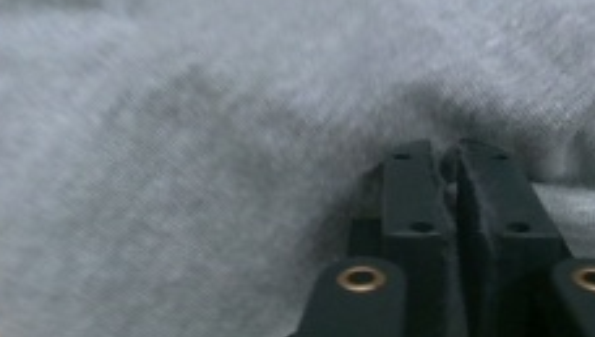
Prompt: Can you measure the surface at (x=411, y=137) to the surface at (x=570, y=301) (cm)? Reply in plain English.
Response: They're about 6.3 cm apart.

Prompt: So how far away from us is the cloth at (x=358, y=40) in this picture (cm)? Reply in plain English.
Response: Around 13.3 cm.

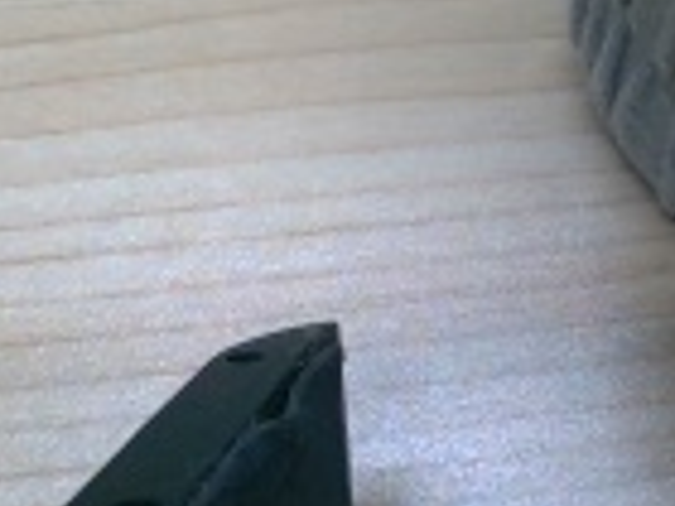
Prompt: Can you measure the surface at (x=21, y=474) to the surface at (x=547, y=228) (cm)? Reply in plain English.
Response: They're about 6.2 cm apart.

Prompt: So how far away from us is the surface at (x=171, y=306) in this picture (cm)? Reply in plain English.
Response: Around 12.6 cm.

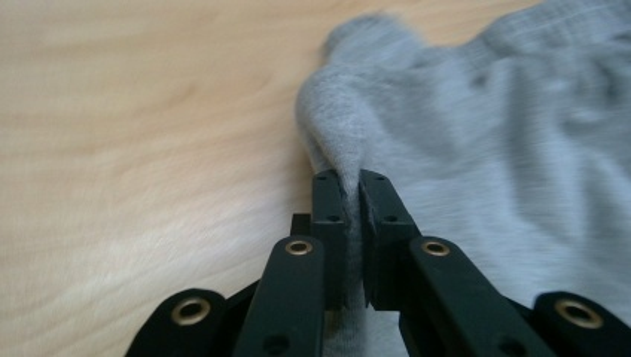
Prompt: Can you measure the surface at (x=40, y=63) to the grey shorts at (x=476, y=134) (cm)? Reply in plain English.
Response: They're about 24.0 cm apart.

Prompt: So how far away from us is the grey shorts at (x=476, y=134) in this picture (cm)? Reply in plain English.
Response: Around 17.9 cm.

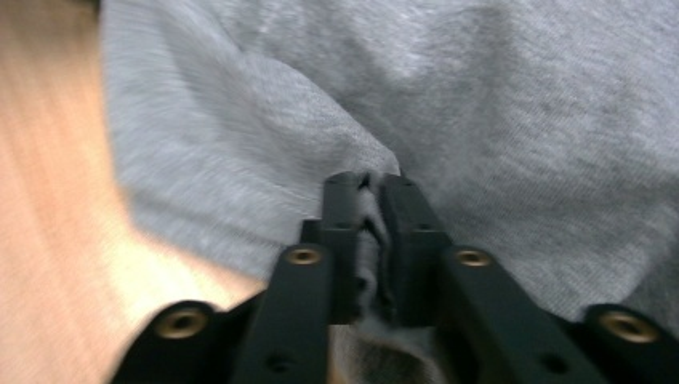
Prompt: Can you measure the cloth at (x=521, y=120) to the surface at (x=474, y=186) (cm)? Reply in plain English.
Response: They're about 2.1 cm apart.

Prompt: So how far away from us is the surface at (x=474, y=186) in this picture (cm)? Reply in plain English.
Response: Around 9.3 cm.

